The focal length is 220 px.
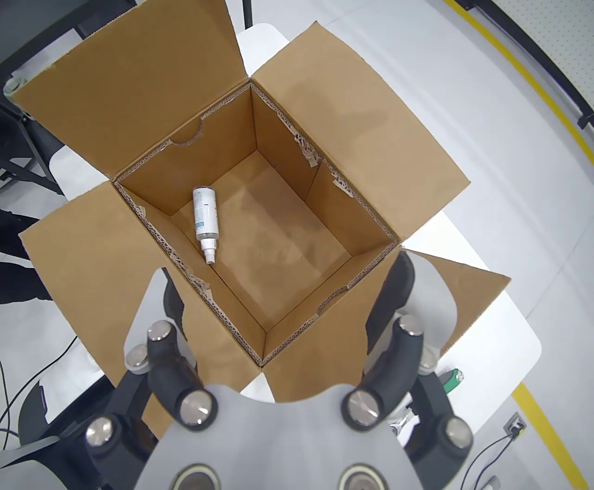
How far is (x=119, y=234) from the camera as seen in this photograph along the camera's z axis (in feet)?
0.865

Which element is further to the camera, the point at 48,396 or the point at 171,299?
the point at 48,396

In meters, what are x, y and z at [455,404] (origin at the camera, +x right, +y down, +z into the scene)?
(0.328, 0.308, 0.415)

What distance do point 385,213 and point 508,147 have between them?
66.17 inches

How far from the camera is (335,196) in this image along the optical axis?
328mm

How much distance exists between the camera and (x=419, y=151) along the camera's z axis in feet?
0.914

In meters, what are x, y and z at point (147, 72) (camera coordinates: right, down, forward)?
(-0.156, -0.194, 0.235)

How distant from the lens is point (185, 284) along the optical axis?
0.260 metres

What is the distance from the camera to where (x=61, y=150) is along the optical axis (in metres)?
0.447

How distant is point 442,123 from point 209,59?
1.505m

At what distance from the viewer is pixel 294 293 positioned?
1.364 ft

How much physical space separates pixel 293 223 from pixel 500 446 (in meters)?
1.686

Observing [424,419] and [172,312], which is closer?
[424,419]

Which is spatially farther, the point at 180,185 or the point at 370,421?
the point at 180,185

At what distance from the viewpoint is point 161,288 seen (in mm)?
100

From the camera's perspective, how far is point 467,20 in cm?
139.9

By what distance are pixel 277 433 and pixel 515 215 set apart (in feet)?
5.781

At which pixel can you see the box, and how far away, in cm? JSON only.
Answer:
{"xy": [352, 135], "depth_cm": 28.5}
